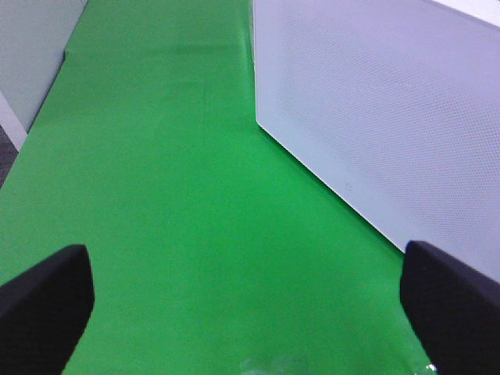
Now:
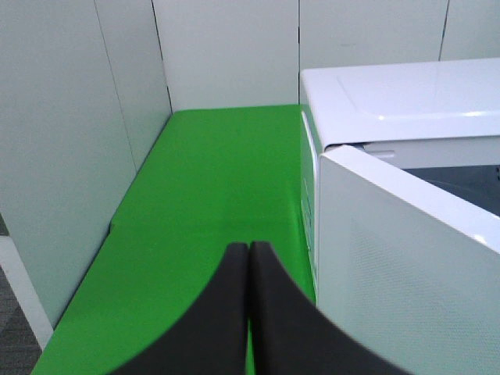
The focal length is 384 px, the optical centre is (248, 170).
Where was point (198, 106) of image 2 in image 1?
out of view
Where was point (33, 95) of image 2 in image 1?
out of view
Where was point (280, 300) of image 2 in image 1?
on the gripper
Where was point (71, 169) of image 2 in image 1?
out of view
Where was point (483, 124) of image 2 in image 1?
out of view
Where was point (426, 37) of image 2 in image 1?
out of view
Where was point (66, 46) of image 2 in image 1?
out of view
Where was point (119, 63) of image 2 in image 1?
out of view
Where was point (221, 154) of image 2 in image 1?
out of view
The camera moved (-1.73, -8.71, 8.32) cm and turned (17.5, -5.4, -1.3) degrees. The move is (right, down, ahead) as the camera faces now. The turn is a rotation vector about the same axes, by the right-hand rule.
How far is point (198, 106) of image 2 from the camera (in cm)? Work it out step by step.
Same point in image 1: out of view, so can't triangulate
Depth by eye ≈ 99.7 cm
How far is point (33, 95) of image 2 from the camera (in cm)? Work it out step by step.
Same point in image 1: out of view, so can't triangulate
Depth by eye ≈ 46.5 cm
